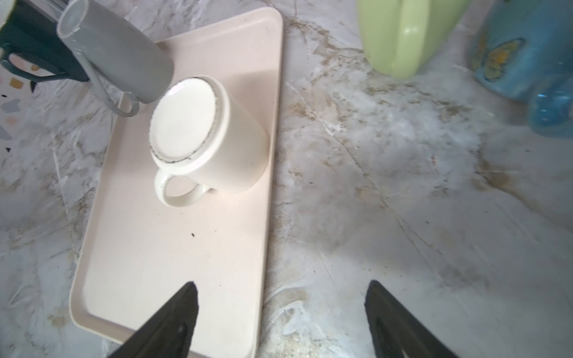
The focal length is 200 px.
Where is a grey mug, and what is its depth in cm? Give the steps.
Pixel: (116, 54)
Endpoints: (88, 77), (135, 27)
Apparent size = √((135 − 88)² + (77 − 27)²) = 69 px
Actual size ≈ 8.1 cm
Distance = focal length × actual size ÷ apparent size = 200 × 8.1 ÷ 69 = 23.5 cm
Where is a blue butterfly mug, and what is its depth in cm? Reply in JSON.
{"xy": [516, 76], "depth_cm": 13.8}
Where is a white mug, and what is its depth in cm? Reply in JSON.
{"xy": [207, 138], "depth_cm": 14.7}
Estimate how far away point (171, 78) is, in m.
0.302
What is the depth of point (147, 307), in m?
0.231
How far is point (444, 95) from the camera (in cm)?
17.6
